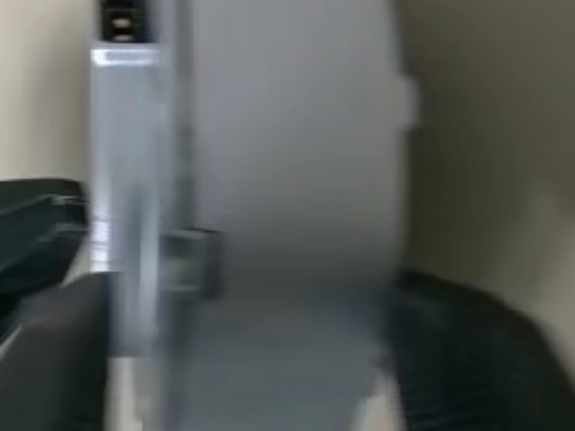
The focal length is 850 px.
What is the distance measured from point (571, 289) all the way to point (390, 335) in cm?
2.8

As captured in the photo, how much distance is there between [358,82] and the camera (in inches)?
3.46

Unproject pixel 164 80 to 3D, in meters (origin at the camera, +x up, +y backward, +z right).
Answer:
(0.014, -0.085, -0.012)

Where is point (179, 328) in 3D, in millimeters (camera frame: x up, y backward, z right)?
(-12, -87, -11)

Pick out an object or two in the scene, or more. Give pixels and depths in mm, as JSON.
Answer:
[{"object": "grey housing", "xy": [300, 167], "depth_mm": 85}]

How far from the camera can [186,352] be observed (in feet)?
0.290

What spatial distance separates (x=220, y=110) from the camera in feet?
0.275

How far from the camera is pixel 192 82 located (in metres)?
0.084

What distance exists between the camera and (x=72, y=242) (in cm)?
12.0

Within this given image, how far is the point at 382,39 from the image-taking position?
0.294ft

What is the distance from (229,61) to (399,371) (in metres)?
0.036

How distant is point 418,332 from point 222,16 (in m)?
0.037

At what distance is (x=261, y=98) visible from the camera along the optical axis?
0.085m

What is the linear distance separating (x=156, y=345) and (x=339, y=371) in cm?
2.1

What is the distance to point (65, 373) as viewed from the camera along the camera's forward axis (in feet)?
0.230
